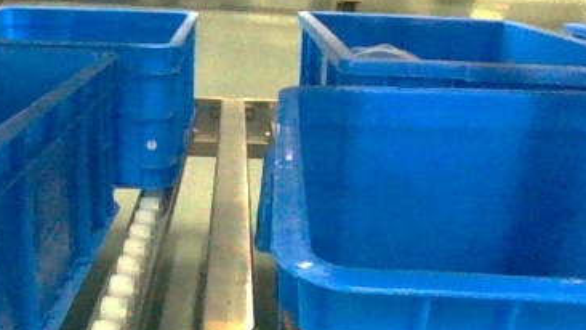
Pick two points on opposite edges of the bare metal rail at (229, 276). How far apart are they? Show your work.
Physical size ≈ 3.9 cm
Edge pixels: (207, 274), (251, 278)
Size in pixels = √((251 - 207)² + (278 - 274)²) = 44 px
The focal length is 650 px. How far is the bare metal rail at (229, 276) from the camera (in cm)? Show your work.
Depth = focal length × physical size / size in pixels = 650 × 3.9 / 44 = 57.6 cm
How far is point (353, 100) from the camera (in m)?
0.52
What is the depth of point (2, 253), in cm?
34.6
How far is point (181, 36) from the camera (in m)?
0.77
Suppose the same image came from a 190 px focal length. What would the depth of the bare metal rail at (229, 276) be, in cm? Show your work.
Depth = focal length × physical size / size in pixels = 190 × 3.9 / 44 = 16.8 cm
